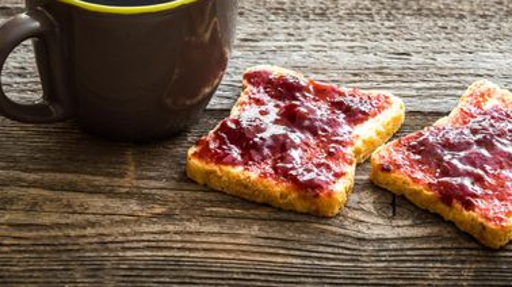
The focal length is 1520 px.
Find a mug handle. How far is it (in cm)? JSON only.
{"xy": [48, 75], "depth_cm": 63.0}
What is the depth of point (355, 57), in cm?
71.7
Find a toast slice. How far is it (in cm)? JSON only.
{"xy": [491, 164], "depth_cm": 63.0}
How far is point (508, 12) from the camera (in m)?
0.756
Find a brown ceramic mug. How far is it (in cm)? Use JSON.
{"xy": [118, 42], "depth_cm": 60.8}
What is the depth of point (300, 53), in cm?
71.9
